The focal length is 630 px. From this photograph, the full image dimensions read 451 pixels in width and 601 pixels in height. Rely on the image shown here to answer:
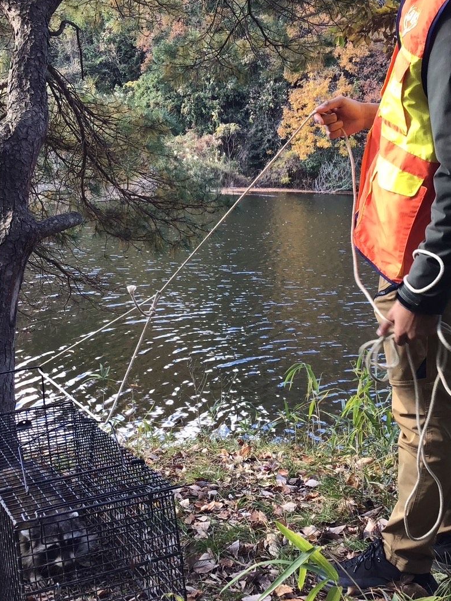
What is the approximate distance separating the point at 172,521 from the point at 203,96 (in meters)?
25.4

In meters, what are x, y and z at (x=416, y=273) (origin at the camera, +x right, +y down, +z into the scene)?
(0.45, -0.06, 1.47)

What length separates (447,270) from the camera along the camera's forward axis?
4.73 ft

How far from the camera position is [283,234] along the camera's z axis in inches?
632

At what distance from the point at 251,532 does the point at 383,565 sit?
782mm

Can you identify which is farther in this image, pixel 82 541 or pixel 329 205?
pixel 329 205

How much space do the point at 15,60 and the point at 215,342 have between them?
5.87 metres

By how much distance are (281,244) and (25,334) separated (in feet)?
24.1

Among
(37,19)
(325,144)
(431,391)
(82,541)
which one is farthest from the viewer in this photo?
(325,144)

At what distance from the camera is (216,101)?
84.5ft

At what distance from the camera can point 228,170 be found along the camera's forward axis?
23977 millimetres

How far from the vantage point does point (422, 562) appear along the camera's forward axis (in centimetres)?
178

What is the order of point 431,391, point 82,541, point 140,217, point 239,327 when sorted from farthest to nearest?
point 239,327 > point 140,217 > point 82,541 > point 431,391

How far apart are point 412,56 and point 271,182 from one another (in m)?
25.5

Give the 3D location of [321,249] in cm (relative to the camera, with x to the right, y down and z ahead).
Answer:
(217, -115, 1417)

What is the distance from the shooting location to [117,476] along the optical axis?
234 cm

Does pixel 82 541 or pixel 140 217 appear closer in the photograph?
pixel 82 541

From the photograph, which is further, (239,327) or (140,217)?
(239,327)

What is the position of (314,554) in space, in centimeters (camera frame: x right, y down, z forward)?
(19, 53, 130)

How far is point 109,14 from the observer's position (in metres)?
4.92

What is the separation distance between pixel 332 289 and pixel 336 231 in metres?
5.29

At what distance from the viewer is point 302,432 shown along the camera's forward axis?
16.3ft

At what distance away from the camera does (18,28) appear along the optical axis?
332 cm
